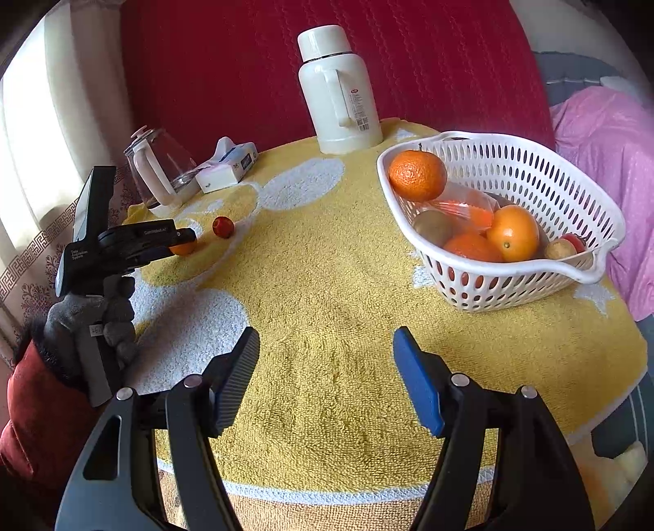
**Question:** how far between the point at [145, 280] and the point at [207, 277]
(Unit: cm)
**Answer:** Just about 13.6 centimetres.

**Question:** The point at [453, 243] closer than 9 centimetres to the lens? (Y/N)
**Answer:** N

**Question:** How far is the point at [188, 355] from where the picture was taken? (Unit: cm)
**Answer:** Around 18.0 centimetres.

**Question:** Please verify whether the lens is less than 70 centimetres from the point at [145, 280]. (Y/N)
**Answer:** Y

